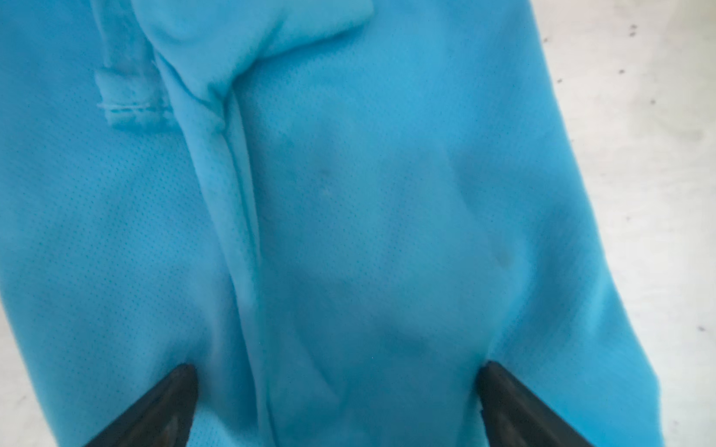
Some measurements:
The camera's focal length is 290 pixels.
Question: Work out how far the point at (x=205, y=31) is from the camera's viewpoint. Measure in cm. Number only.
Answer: 7.7

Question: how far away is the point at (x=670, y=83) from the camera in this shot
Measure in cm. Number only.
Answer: 11.5

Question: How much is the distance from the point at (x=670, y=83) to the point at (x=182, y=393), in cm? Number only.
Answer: 19.6

